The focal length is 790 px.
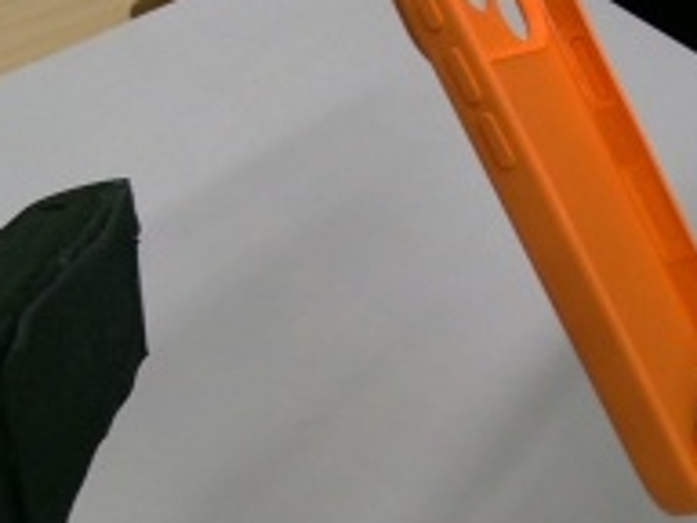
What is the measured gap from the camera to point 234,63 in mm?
433

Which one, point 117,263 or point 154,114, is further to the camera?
point 154,114

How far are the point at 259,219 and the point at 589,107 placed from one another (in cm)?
18.9

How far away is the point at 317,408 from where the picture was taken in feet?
1.04

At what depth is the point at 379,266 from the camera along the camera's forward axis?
0.36 meters

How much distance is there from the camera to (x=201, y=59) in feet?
1.41

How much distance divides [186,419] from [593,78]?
192 mm

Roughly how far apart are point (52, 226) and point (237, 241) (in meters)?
0.27

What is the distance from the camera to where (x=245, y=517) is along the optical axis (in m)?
0.28

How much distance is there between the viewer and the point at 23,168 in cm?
36.4

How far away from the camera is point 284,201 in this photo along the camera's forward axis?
37.9 centimetres

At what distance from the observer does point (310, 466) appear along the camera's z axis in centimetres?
30.1

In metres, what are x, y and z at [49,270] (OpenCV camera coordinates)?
(-0.030, 0.001, 0.079)

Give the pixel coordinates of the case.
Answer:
(542, 121)

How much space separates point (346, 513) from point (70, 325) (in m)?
0.23

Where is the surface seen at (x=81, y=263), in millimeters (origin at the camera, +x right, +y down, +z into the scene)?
(-28, 0, 84)

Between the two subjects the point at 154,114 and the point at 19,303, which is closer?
the point at 19,303

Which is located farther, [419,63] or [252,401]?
[419,63]
